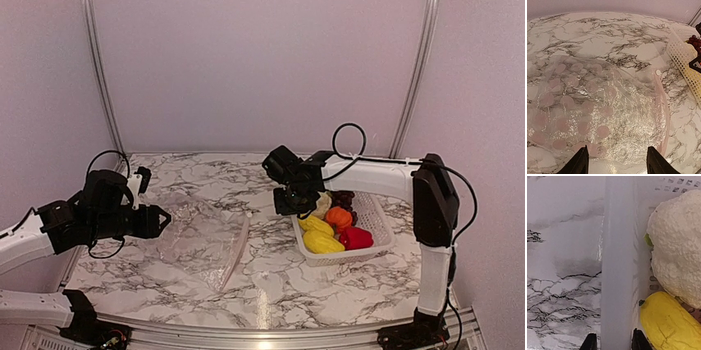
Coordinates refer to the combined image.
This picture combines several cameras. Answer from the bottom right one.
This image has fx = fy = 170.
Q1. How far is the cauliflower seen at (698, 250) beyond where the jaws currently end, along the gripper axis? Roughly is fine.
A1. About 4 cm along the axis.

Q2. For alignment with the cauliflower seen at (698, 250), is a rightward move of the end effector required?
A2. yes

